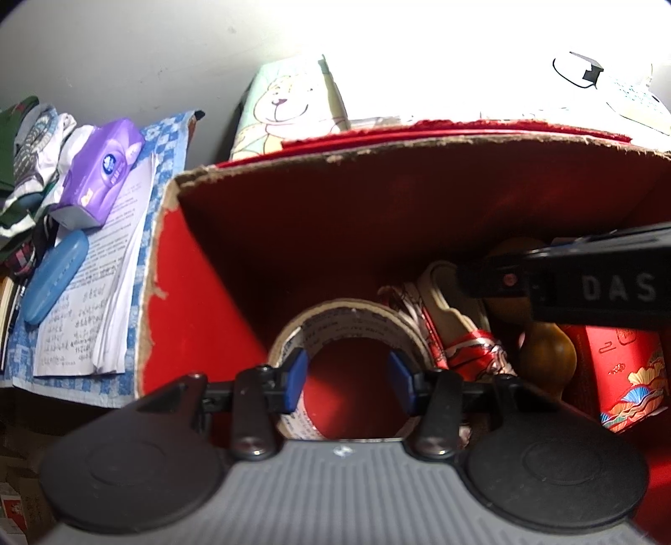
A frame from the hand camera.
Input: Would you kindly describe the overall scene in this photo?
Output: A gripper with blue-tipped fingers is positioned over an open red box holding a roll of tape, a brown gourd-like object and other small items. To the left, handwritten papers, a purple packet, a blue case and some fabric sit on a blue and white checked surface. A pale wall is visible behind.
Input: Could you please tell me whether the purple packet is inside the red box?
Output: No, the purple packet is outside the box, on top of some papers.
Input: Is it the red cardboard box at column 201, row 302 or the surface at column 434, row 262 that's closer to the camera?
Output: The red cardboard box at column 201, row 302.
Input: Distance of the surface at column 153, row 379 from the lens? Round it. Spell it out.
Output: Three inches.
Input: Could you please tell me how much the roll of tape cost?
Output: Sorry, I can't tell from the photo.
